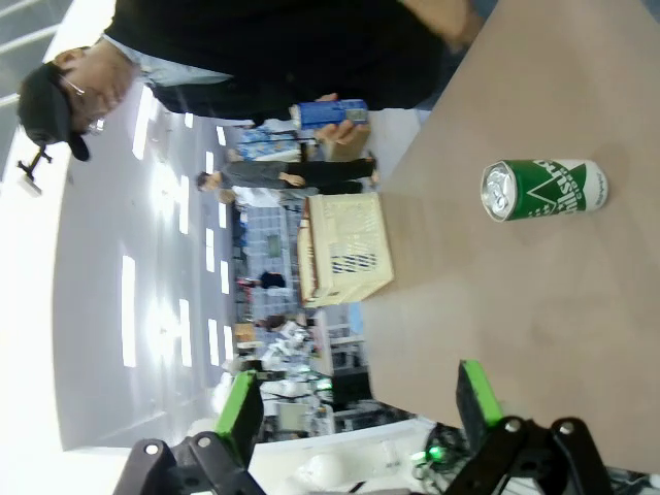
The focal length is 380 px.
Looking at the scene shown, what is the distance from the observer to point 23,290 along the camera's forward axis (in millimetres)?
2376

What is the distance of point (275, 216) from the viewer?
588.2 centimetres

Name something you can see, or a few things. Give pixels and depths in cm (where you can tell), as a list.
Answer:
- green can (546, 190): 27.1 cm
- blue can (328, 112)

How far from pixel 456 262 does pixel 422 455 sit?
62.0 centimetres

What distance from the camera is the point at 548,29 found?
0.319 meters

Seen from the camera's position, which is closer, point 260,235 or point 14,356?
point 14,356

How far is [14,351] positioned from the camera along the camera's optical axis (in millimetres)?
2179

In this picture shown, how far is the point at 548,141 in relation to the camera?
1.242 ft

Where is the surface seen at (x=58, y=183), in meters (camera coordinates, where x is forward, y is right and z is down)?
(2.713, -2.330, -0.687)

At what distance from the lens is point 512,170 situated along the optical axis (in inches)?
10.59

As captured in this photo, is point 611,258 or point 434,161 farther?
point 434,161

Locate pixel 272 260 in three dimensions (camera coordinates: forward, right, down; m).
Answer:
(5.755, -0.736, 0.002)

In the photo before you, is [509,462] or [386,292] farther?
[386,292]

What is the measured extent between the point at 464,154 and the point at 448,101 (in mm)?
111

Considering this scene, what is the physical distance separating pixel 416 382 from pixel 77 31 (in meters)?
4.689

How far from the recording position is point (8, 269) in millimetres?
2328

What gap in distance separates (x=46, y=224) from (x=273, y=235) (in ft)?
11.829

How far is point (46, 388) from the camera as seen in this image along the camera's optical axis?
7.579 feet
